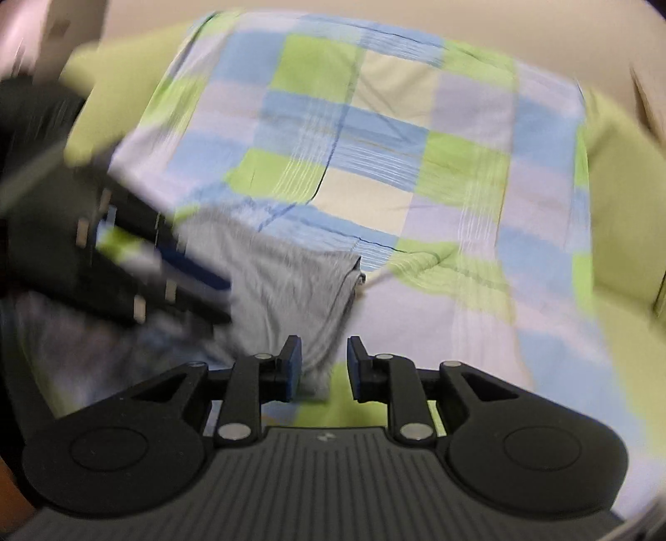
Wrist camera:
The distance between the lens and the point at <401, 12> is 22.7 inches.
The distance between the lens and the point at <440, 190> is 22.1 inches.
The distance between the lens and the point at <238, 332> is 8.7 inches.
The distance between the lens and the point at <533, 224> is 19.8 inches.
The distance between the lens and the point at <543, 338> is 11.6 inches.
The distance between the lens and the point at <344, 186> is 23.0 inches.
